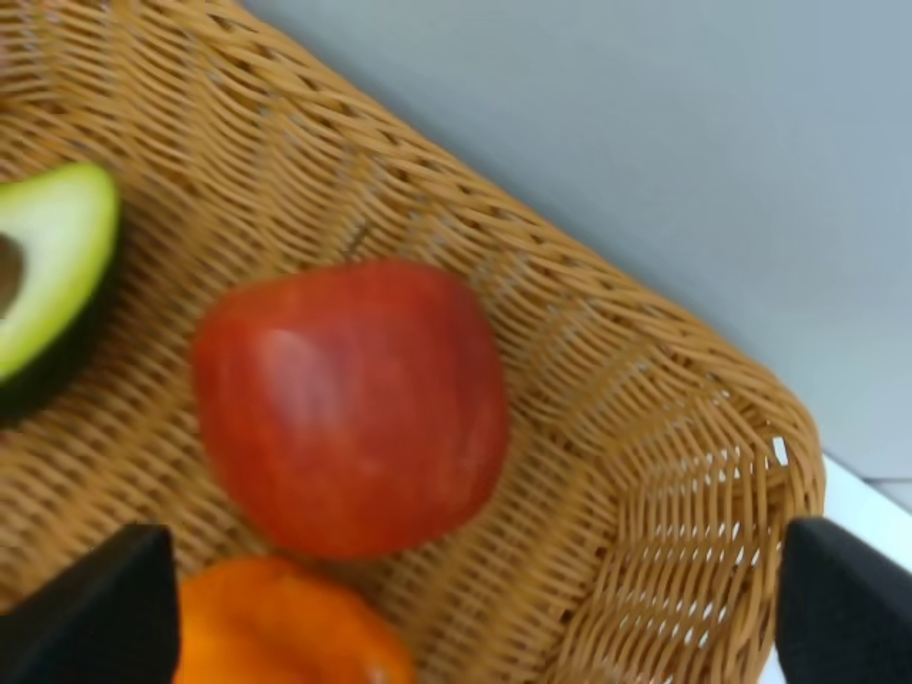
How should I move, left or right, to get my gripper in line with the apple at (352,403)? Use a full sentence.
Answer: For alignment with the apple at (352,403), the direction of travel is left.
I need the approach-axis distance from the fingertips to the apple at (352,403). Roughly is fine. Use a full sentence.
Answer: For the fingertips to be even with the apple at (352,403), the arm must advance 7 centimeters.
